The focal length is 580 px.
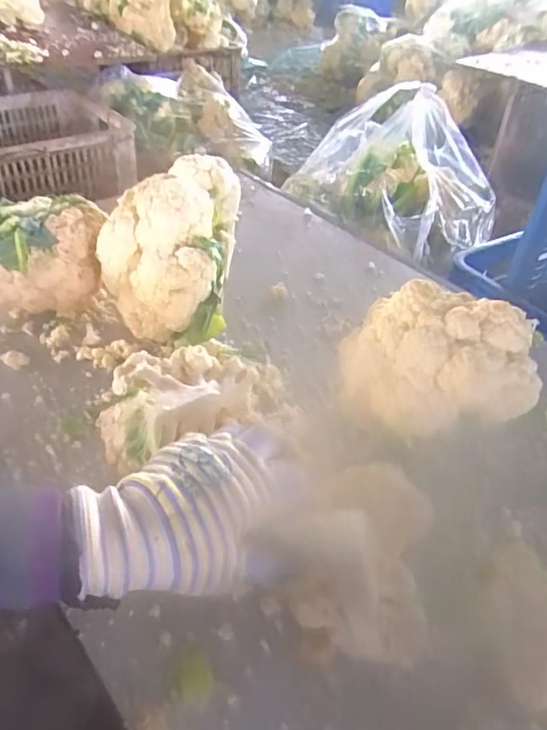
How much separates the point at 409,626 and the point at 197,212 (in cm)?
40.5

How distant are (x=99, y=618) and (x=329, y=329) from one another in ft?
1.290

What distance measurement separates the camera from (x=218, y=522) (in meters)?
0.318

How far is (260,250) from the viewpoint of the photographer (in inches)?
32.03

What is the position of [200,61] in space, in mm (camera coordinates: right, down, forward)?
(-223, -924, 1770)

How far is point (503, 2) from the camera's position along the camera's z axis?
2.268 meters

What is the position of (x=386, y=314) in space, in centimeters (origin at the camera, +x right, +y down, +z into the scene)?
(10.0, -4.5, 51.4)

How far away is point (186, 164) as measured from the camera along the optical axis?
1.974ft

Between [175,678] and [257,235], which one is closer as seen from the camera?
[175,678]

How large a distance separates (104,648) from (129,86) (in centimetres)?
142.7

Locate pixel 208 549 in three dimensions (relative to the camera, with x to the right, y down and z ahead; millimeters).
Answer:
(-35, 101, 317)

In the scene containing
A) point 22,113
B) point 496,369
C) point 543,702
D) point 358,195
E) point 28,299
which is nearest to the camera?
point 543,702

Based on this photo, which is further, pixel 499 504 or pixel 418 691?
pixel 499 504

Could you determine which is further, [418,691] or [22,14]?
[22,14]

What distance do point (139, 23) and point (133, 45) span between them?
33.4cm

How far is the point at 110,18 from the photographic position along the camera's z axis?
179.1 cm

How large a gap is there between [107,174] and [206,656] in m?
1.171

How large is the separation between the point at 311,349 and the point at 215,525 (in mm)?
346

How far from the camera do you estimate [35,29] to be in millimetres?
1546

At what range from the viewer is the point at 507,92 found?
1764 mm

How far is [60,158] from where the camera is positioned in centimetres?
121.9

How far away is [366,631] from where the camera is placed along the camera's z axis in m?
0.370

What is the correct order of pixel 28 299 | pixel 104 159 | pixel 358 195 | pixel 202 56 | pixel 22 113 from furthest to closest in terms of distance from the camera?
pixel 202 56 → pixel 22 113 → pixel 104 159 → pixel 358 195 → pixel 28 299
